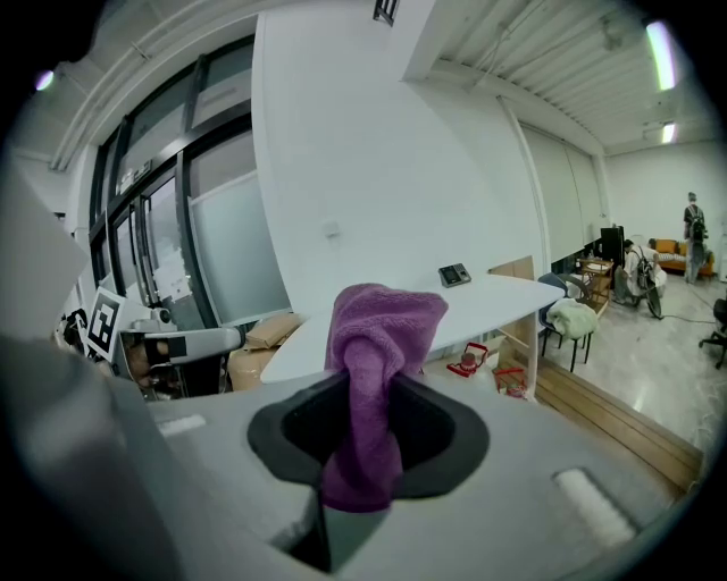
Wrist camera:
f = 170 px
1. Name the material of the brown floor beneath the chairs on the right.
The floor there is pale grey and shiny, not brown; its material is unclear.
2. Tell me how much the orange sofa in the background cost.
Can't tell from the photo.
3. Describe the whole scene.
A gripper holds a soft piece of fabric in a bright room with white walls and a white table. Dark-framed glass doors and a robot arm are on the left. On the right, there are chairs, people and a sofa in the background.
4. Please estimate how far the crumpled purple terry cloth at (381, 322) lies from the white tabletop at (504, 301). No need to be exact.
Roughly 0.71 m.
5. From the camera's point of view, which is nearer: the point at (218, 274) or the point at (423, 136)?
The point at (423, 136).
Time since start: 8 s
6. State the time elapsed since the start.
8 s
